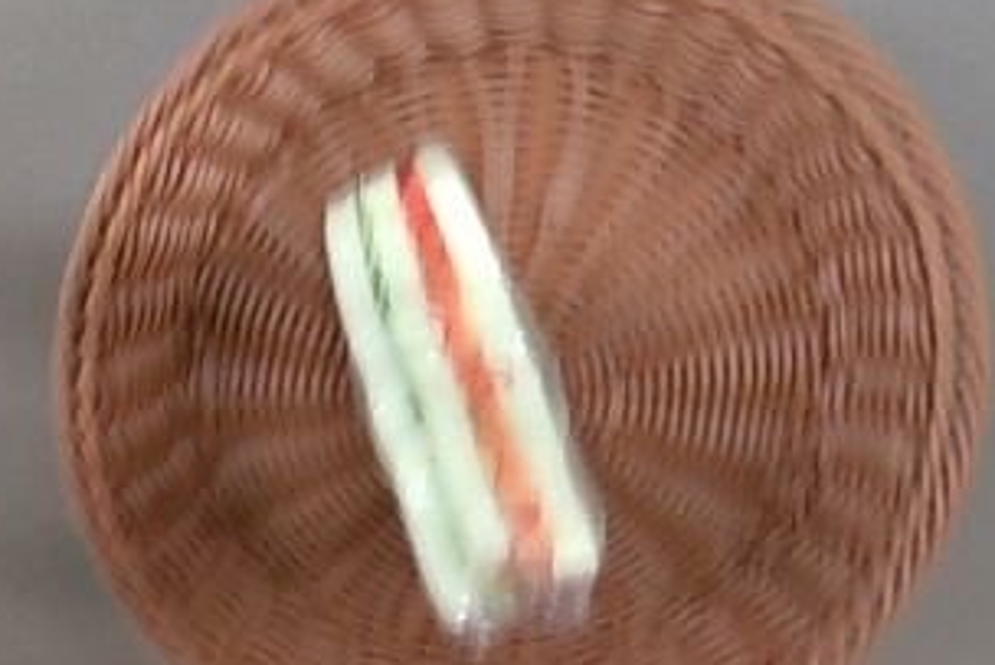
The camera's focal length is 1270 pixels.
### Tell me if the sandwich would slide into a 4 centimeters opening without touching the sides. Reply YES or NO.
NO

### Please compare the round reddish-brown wicker basket and the sandwich and say which is nearer to the camera. Tell me briefly.
It looks like the sandwich is nearer.

